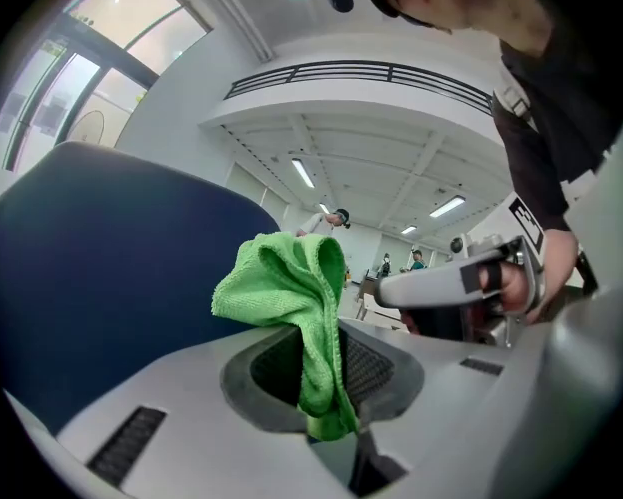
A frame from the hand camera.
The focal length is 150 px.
Relative to the camera, the spot at <360, 122> sits at a depth of 5.5 feet.
The camera is separated from the spot at <426, 175> by 7.1 feet.
The camera is separated from the spot at <360, 246> by 15.8 feet.
